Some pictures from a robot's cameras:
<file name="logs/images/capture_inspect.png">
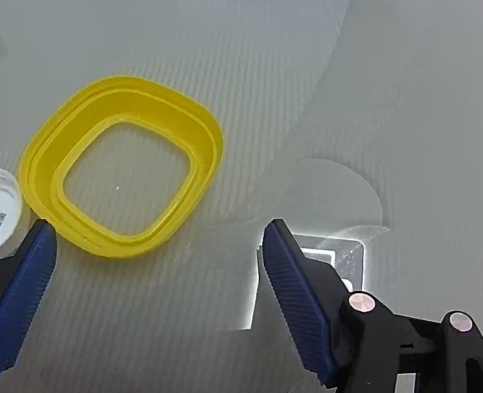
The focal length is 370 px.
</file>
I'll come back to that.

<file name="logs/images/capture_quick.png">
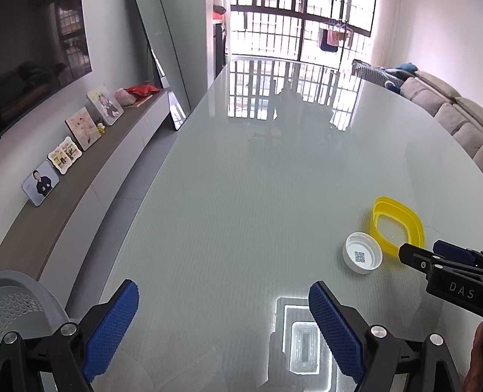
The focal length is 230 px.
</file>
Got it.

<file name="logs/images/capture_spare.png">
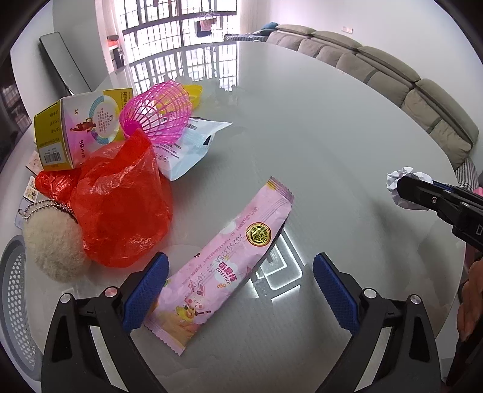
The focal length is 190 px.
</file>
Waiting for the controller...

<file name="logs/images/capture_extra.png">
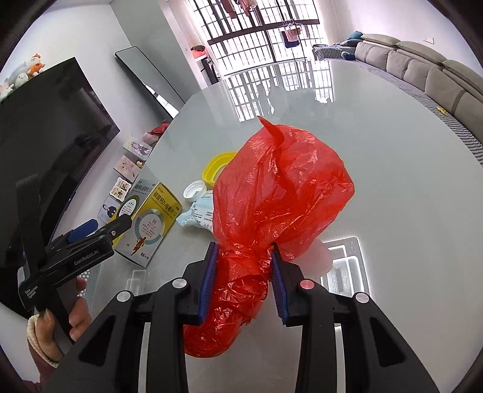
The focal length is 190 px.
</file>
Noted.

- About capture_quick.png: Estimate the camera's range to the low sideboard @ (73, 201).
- 69.2 centimeters, roughly.
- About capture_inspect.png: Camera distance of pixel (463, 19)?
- Pixel (463, 19) sits about 21.4 centimeters away.
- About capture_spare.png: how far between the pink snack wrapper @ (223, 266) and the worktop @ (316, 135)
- I'd say 18.9 centimeters.
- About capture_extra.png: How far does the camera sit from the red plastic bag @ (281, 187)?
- Roughly 10.9 centimeters.
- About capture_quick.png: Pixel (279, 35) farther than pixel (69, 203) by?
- My estimate is 233.7 centimeters.
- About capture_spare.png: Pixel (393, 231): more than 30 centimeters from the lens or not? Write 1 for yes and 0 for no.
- 0
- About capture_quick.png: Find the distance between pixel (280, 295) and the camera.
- Looks like 16.1 centimeters.
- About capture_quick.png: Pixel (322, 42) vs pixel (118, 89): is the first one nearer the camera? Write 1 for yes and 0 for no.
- 0
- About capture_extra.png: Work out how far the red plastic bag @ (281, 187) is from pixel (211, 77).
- My estimate is 320.5 centimeters.
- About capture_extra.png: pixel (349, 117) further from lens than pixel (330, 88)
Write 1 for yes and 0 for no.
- 0
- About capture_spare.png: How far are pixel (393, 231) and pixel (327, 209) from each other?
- About 7.5 centimeters apart.
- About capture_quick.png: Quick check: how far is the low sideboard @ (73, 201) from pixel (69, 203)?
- I'd say 2.0 centimeters.
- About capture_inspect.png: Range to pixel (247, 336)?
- Depth: 12.2 centimeters.
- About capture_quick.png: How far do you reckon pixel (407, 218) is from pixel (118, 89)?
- roughly 155.5 centimeters
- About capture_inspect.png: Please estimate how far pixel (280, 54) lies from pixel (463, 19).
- It's about 16.1 centimeters.
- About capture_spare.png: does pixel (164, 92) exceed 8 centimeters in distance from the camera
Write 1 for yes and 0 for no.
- 1
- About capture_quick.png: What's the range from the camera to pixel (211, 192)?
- Depth: 23.8 centimeters.
